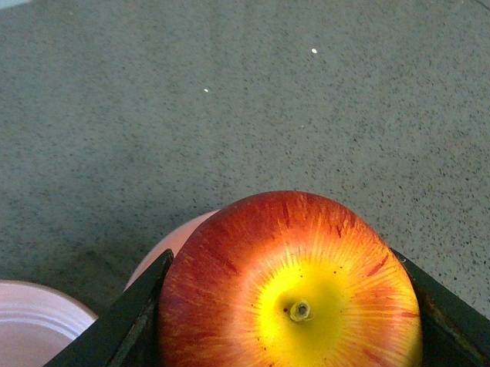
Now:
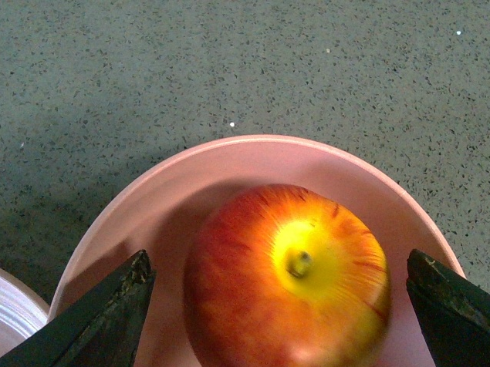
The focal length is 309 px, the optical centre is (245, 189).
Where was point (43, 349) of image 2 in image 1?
on the gripper
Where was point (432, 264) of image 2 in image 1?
on the gripper
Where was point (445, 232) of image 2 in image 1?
hidden
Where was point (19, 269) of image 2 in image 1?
[77, 298]
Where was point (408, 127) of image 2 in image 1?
[365, 184]
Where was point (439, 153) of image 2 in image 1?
[389, 204]
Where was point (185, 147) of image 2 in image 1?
[194, 206]
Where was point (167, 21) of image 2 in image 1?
[180, 108]
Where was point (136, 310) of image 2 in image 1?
on the gripper
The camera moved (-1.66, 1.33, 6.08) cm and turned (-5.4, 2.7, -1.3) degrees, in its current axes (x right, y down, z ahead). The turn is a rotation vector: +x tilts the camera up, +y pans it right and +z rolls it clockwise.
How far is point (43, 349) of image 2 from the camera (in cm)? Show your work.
Same point in image 1: it moves with the camera, so can't triangulate
Depth by eye ~ 6.1 cm
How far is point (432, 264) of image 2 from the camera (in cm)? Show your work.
Same point in image 1: it moves with the camera, so can't triangulate
Depth by eye ~ 8.6 cm
